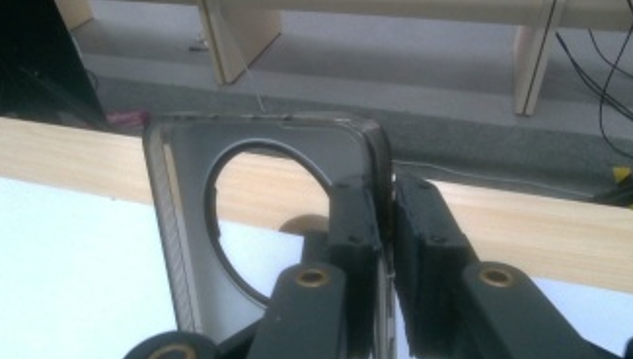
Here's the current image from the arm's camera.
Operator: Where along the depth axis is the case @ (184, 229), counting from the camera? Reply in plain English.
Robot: Approximately 0.4 feet.
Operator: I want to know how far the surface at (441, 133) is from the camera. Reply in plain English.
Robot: 4.9 feet.
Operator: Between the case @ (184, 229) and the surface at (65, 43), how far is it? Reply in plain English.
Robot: They're about 4.6 feet apart.
